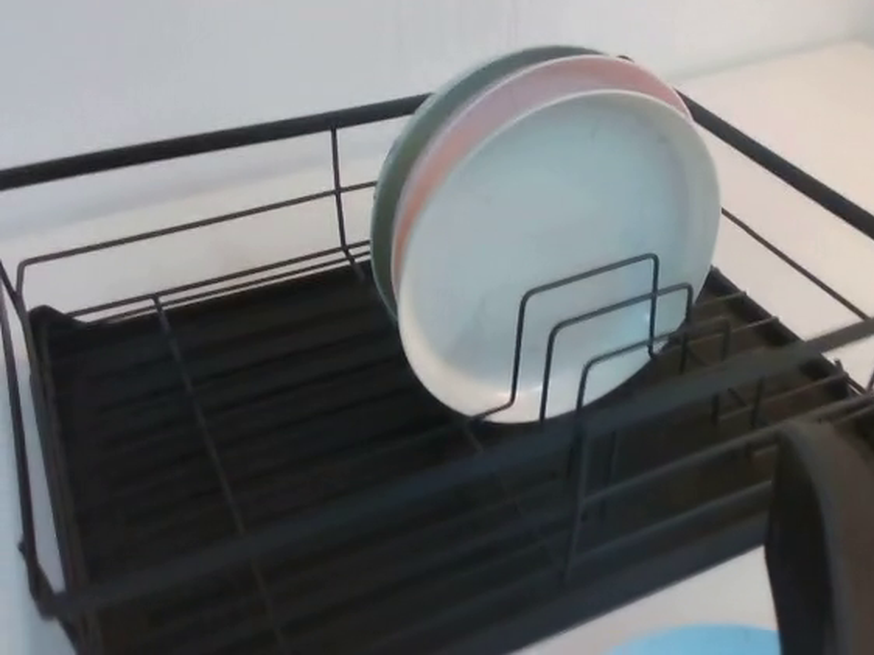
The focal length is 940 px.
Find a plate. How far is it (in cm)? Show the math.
Pixel: (599, 179)
Endpoints: (444, 403), (667, 106)
Size in the image = sqrt((667 - 444)^2 + (403 - 106)^2) = 371 px
True size ≈ 18.4 cm
Depth = focal length * true size / size in the image = 940 * 18.4 / 371 = 46.6 cm
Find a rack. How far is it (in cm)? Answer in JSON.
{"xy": [265, 490], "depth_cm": 51.2}
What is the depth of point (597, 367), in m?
0.531
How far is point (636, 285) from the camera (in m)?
0.528
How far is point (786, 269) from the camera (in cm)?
65.7
